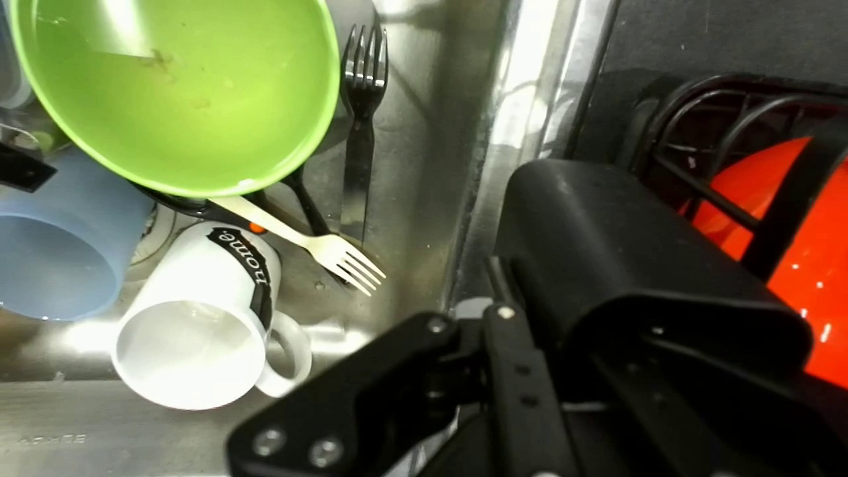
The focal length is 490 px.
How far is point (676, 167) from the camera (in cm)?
18.4
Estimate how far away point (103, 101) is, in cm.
26.0
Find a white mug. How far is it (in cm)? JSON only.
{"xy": [201, 318], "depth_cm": 30.2}
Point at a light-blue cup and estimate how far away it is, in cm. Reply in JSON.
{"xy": [71, 226], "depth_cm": 28.4}
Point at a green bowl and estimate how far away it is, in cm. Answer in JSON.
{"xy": [187, 85], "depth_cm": 28.6}
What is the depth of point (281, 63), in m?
0.282
